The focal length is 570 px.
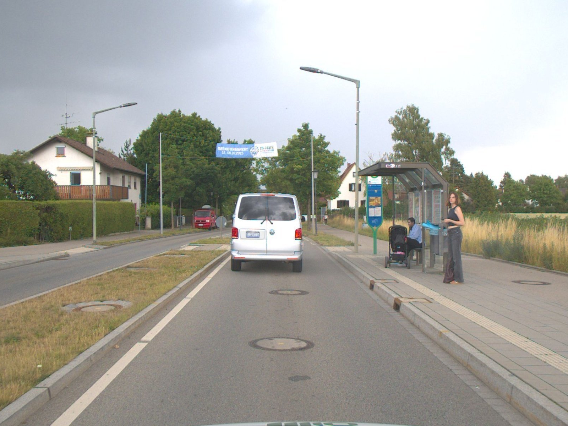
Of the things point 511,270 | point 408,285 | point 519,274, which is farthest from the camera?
point 511,270

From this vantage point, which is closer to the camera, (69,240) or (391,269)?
(391,269)

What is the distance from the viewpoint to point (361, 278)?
13.6 meters

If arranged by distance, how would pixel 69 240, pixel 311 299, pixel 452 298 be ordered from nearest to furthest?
pixel 452 298, pixel 311 299, pixel 69 240

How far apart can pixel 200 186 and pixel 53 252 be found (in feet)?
89.2

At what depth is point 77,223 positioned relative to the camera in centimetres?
3166

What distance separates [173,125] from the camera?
220ft

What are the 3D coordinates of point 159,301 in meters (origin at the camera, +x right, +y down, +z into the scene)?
(-1.97, 1.33, 9.03)

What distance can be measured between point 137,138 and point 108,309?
66.6 meters

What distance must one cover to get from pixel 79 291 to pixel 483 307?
705 centimetres

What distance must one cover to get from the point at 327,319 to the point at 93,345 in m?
3.52

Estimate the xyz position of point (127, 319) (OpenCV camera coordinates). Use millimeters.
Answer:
(-2044, 1325, 7507)

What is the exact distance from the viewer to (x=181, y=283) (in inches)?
449

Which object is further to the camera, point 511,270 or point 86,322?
point 511,270

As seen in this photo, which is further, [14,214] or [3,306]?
[14,214]

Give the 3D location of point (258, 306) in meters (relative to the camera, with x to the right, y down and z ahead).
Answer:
(-0.42, 1.46, 9.40)

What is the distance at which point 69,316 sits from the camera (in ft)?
26.4

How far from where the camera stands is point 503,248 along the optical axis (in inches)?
699

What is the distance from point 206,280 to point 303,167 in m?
31.8

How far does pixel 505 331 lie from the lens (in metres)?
6.76

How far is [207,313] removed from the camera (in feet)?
28.3

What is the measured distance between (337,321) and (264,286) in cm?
382

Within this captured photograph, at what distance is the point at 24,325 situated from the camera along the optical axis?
747cm
